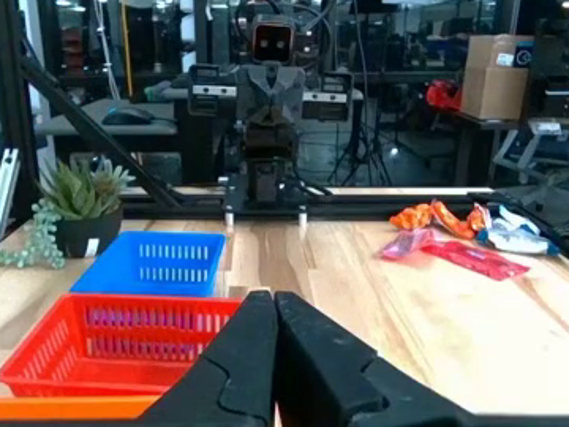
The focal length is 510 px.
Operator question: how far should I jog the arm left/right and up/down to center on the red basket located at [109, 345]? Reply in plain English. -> Just 11.0 centimeters to the left and 18.3 centimeters down.
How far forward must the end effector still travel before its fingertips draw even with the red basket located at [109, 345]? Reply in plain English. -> Approx. 26.4 centimeters.
